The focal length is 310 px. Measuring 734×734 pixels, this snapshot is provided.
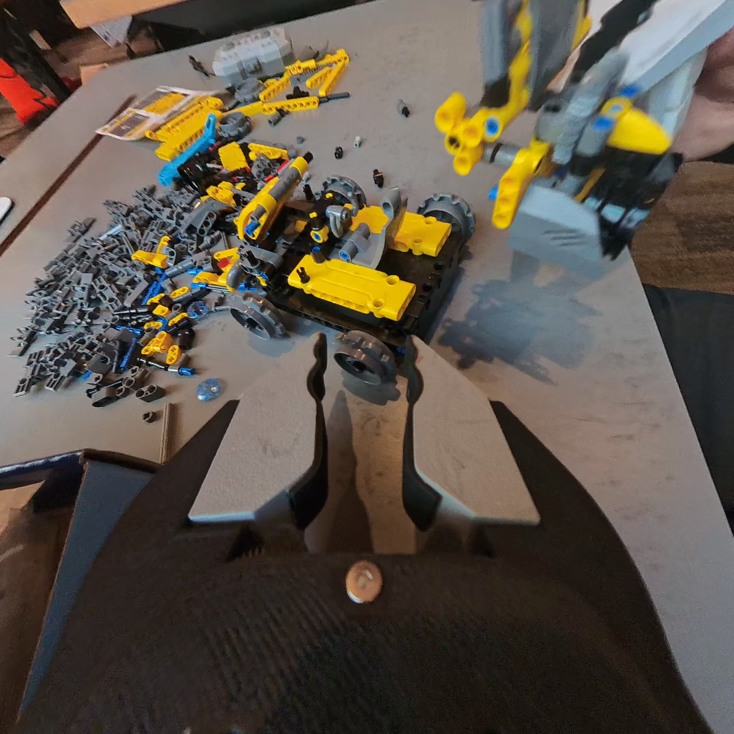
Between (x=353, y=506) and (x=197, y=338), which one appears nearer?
(x=353, y=506)

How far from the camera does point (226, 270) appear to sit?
0.246 meters

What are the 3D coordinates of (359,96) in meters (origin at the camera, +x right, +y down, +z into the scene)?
(-0.009, -0.305, 0.347)

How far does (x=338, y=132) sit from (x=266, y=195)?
0.199m

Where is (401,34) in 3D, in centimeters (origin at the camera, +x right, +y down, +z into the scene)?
(4.5, -43.0, 39.9)

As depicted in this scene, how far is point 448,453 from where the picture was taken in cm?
7.6

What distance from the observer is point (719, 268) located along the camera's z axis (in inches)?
34.85

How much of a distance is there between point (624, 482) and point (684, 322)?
22.0 centimetres

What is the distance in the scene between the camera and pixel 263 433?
8.2 centimetres

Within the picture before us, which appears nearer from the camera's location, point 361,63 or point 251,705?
point 251,705

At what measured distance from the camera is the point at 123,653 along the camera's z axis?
4.3 centimetres

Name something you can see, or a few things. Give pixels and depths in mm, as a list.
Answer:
- grey table [556,437]: 152 mm

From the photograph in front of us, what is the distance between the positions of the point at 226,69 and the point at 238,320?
40.0 cm

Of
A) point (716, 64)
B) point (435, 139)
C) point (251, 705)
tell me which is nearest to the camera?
point (251, 705)

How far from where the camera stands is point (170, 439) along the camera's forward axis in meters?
0.193

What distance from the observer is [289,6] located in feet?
1.696

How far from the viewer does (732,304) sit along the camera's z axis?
0.264m

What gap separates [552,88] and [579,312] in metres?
0.117
